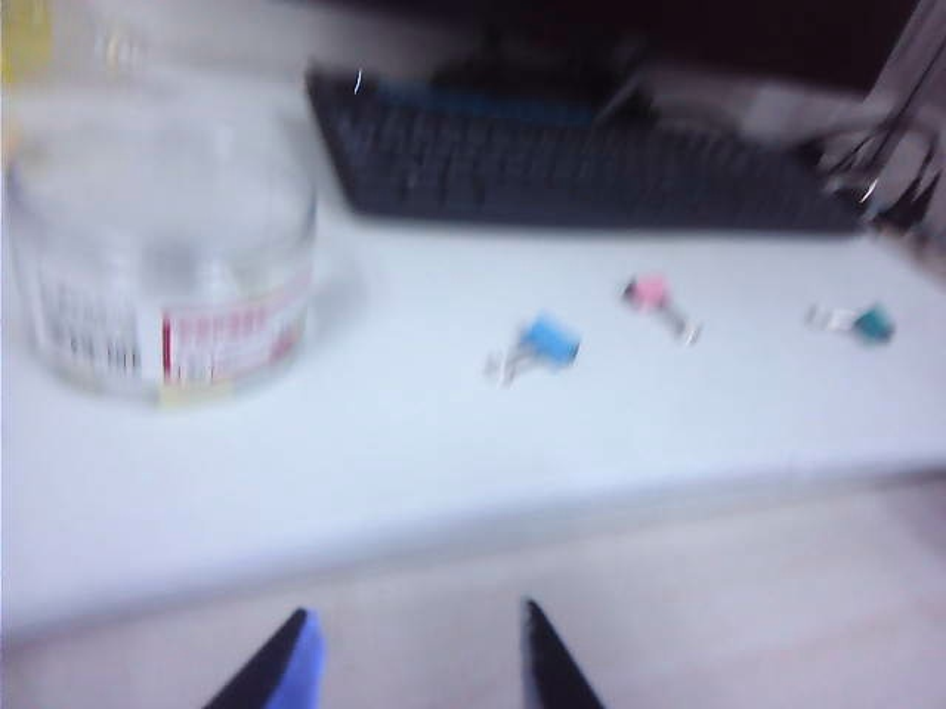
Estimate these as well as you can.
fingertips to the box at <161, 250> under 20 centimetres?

Yes.

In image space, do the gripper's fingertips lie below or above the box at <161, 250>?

Below.

